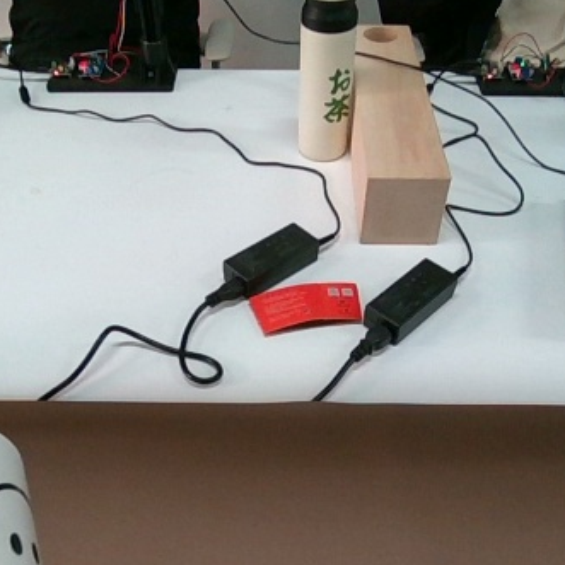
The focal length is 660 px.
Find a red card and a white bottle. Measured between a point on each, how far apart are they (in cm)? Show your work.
Red card: pixel (302, 306), depth ≈ 71.2 cm
White bottle: pixel (328, 67), depth ≈ 81.5 cm
Offset in the image plane ≈ 31.1 cm
Depth offset = 81.5 - 71.2 = 10.3 cm
Distance = √(offset in the image plane² + depth offset²) = √(31.1² + 10.3²) = 32.8 cm
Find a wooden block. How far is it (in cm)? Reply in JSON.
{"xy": [400, 137], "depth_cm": 78.0}
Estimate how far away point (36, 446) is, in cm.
60.3
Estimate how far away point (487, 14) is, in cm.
139.5
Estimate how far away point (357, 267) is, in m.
0.77
